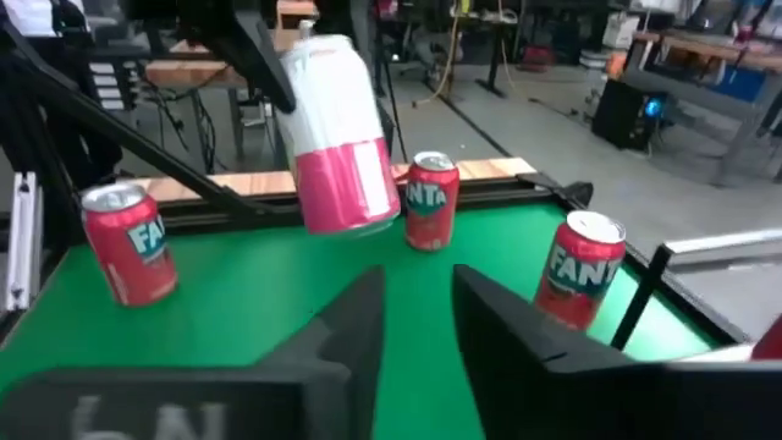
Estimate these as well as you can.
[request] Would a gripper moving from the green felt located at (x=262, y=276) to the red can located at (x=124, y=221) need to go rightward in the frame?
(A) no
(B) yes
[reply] A
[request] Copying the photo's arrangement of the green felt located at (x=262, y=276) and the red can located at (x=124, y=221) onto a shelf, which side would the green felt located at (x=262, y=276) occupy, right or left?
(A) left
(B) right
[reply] B
